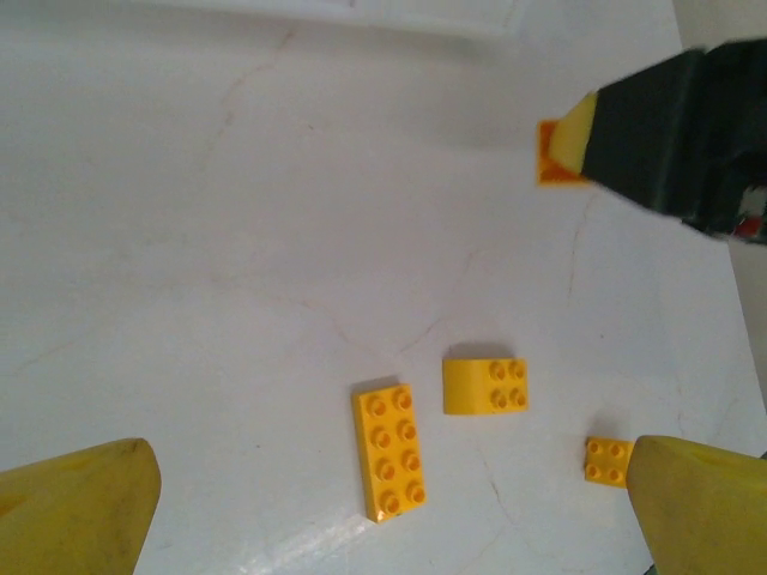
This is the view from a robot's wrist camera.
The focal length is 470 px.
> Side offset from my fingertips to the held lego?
right by 7.9 cm
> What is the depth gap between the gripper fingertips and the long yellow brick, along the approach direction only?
~11.0 cm
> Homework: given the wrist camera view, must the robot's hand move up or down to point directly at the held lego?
up
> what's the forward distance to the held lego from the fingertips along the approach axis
~16.7 cm
